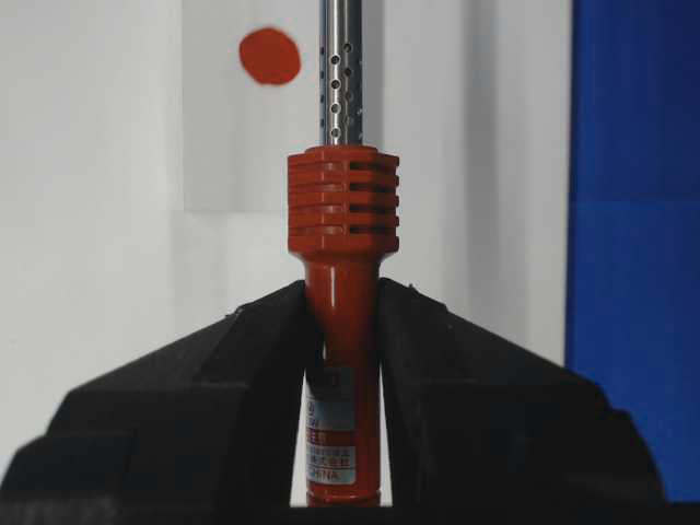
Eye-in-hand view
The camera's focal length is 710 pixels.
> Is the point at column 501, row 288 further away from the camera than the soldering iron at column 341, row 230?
yes
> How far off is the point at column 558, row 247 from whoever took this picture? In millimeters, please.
263
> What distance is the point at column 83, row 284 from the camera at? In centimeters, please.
23.4
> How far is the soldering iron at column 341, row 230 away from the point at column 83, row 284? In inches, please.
4.8
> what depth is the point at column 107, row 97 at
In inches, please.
9.1
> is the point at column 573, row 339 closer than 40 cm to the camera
yes
